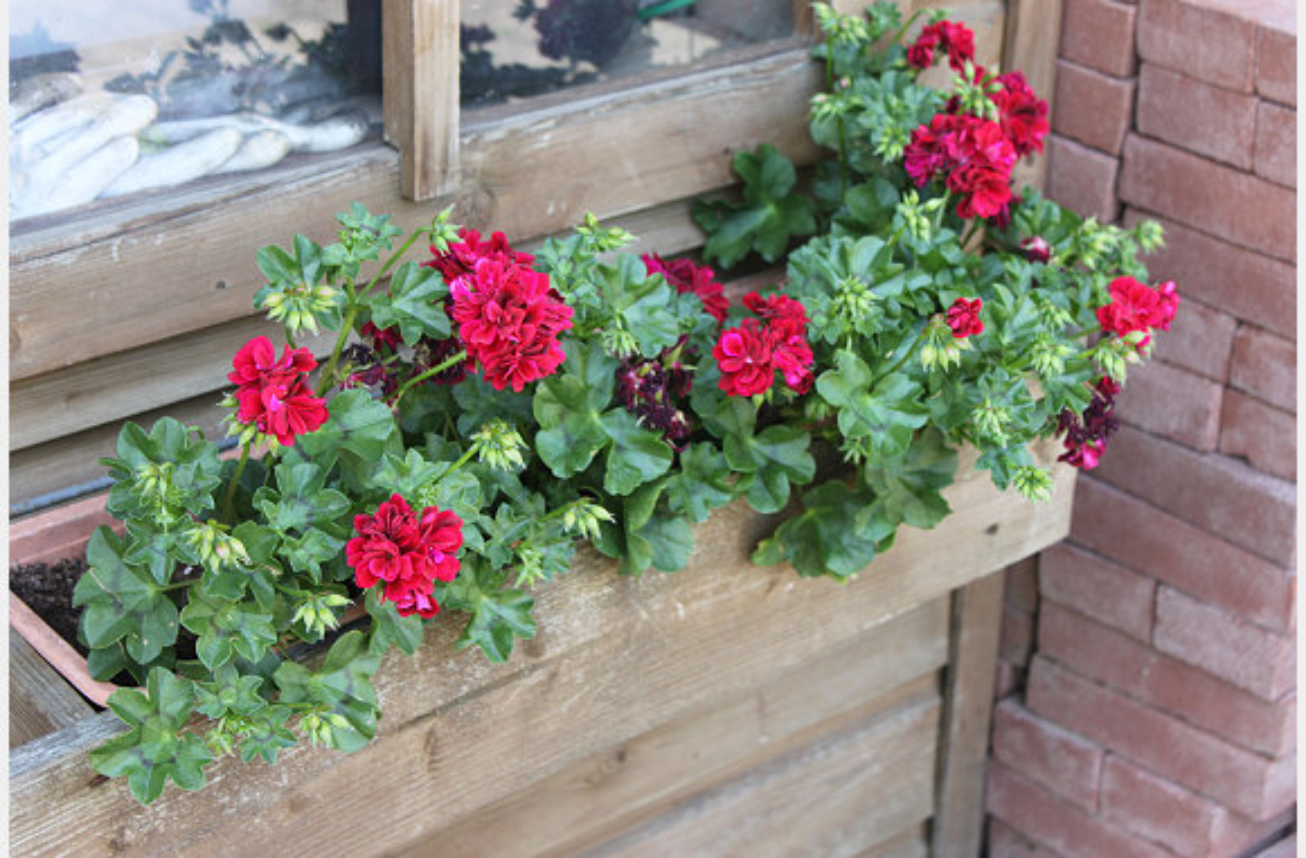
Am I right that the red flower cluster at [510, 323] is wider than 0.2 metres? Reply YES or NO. NO
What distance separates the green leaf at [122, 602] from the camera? 1.58 metres
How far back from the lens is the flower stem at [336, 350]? 1.60 metres
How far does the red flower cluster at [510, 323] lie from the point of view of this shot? 1.57 metres
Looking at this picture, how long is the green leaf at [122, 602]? 0.08 metres
